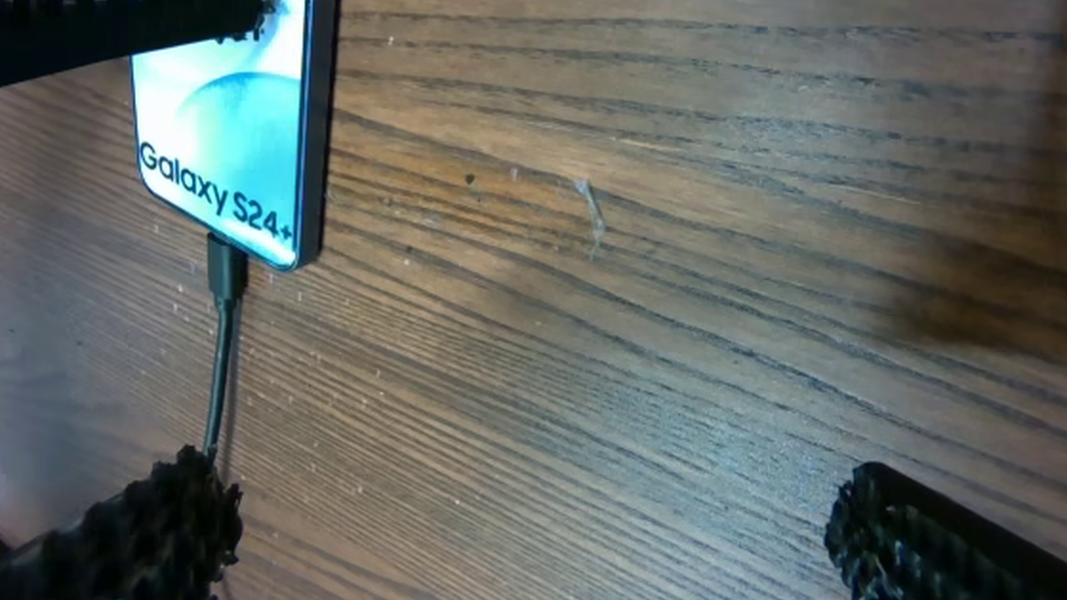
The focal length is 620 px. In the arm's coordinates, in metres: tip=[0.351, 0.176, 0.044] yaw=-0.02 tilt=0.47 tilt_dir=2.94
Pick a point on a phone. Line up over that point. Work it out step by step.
Phone: pixel (231, 96)
Where the gripper would land: (654, 350)
Offset right in the image: about -0.121 m
Offset up in the image: about 0.053 m
Image right, in the arm's axes = (cos(yaw), sin(yaw)) = (cos(-0.02), sin(-0.02)) = (1.000, -0.020)
Image up, in the arm's axes = (-sin(yaw), cos(yaw)) = (0.020, 1.000)
Move = offset right * image right + offset up * image up = -0.121 * (1.000, -0.020) + 0.053 * (0.020, 1.000) = (-0.120, 0.055) m
New position = tip + move = (0.351, 0.176) + (-0.120, 0.055) = (0.231, 0.231) m
Length of the move = sqrt((-0.120)^2 + 0.055^2) = 0.132 m
Lined up before the move (within 0.02 m)? 0.132 >= 0.02, so no
